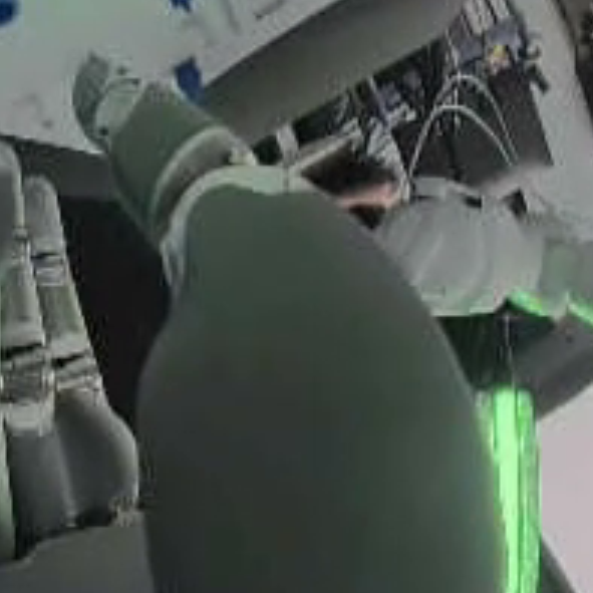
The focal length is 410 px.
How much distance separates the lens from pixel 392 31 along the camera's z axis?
503 millimetres

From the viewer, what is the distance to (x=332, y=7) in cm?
34.4

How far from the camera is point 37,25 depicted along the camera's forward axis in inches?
5.92

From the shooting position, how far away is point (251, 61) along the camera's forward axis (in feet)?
1.200

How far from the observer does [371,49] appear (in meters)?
0.533

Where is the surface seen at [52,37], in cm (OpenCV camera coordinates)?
(-11.8, -11.1, 16.5)

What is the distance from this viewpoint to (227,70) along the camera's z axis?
1.159 ft

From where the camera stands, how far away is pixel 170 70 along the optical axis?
0.281 metres

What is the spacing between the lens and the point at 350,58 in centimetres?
52.2

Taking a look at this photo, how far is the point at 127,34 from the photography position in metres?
0.208

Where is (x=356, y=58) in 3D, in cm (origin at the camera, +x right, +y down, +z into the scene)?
(9.5, -25.5, 53.4)
